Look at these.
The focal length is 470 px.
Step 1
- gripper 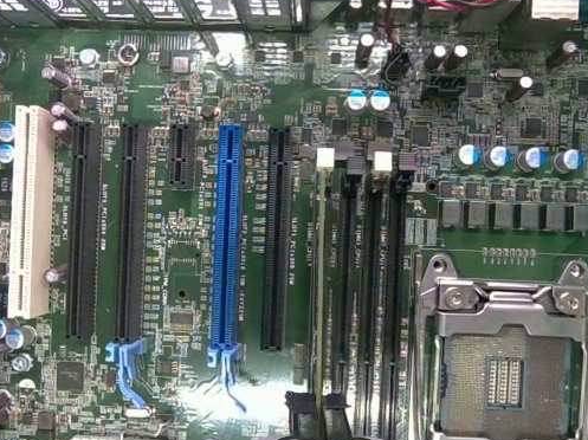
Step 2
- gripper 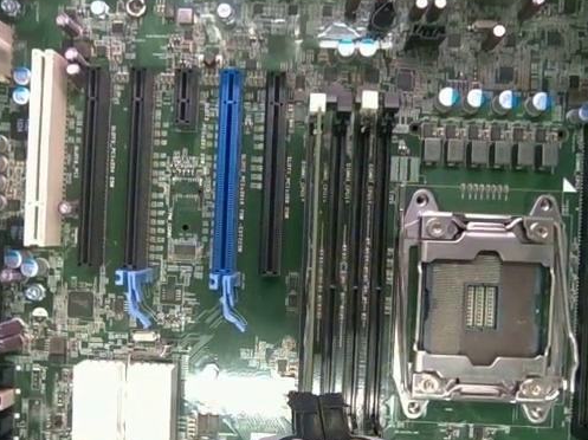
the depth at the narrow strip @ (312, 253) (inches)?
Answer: ~8.1 in
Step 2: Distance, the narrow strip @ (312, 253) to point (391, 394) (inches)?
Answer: ~2.9 in
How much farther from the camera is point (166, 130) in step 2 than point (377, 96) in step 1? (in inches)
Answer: 1.1 in
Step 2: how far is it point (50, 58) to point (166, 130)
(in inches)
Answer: ~2.2 in
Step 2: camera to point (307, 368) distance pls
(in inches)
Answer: ~8.2 in
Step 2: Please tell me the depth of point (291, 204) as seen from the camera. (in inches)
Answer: ~8.4 in
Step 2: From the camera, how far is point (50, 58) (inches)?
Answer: ~8.0 in
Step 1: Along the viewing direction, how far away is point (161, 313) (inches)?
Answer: ~7.7 in
